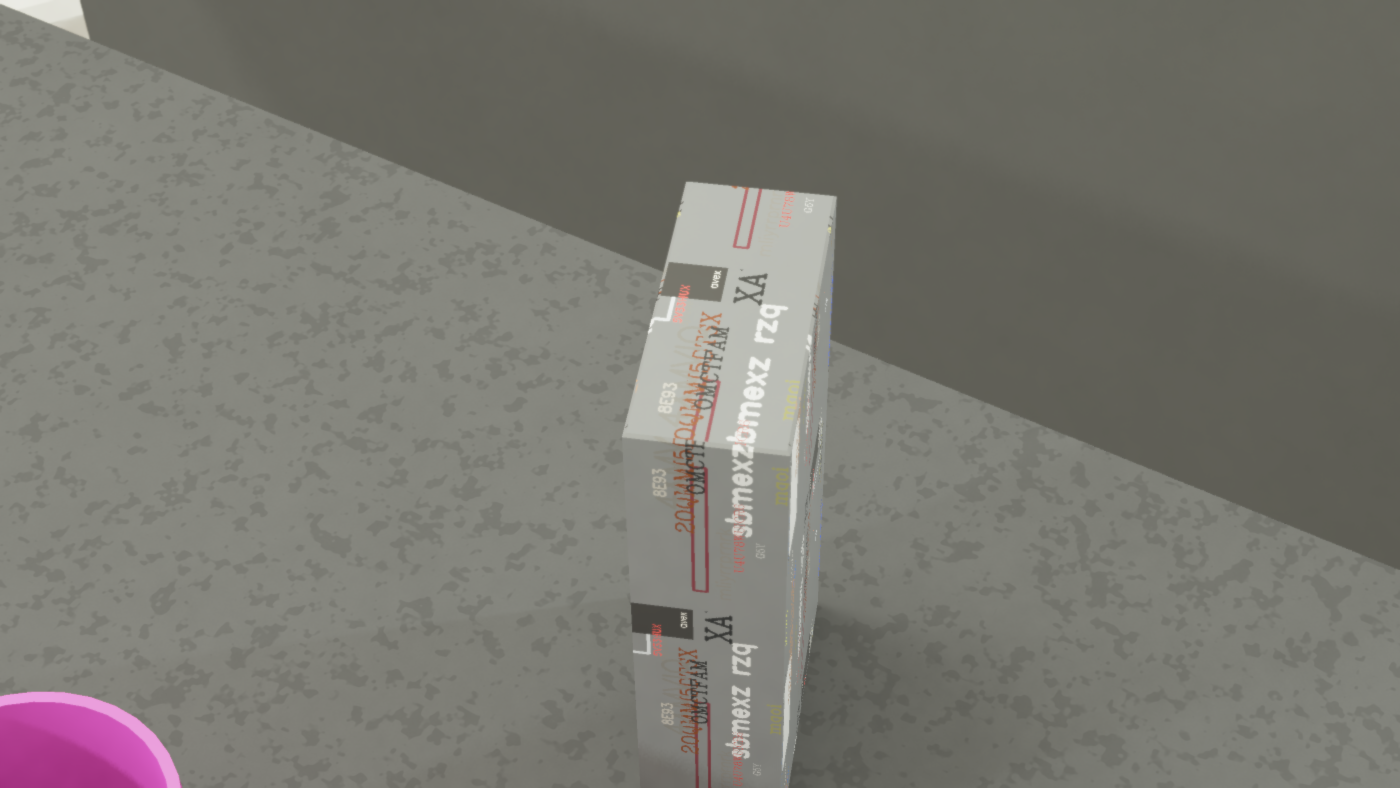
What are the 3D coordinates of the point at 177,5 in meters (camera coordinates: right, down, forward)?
(-0.304, -0.226, 1.277)

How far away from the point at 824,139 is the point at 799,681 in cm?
48.8

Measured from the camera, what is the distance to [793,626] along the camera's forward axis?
574 mm

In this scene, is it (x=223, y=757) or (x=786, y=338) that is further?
(x=223, y=757)

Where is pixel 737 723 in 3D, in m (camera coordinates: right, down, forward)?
(0.010, 0.086, 0.575)

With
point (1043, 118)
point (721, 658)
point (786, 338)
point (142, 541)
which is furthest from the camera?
point (1043, 118)

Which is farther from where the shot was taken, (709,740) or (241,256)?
(241,256)

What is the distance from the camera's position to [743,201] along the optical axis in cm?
55.6

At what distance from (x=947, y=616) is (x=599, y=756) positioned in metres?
0.12

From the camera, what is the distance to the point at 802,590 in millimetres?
595

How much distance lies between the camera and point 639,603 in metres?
0.55

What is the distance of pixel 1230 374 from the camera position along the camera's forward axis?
3.369 feet

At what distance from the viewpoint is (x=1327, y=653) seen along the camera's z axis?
66.3 centimetres

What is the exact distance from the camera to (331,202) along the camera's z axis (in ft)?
2.66

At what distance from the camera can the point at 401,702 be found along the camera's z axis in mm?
654

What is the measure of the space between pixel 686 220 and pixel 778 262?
28 mm

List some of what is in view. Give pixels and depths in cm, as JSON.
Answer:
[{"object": "box", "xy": [729, 486], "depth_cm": 50.8}]

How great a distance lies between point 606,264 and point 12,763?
302 millimetres
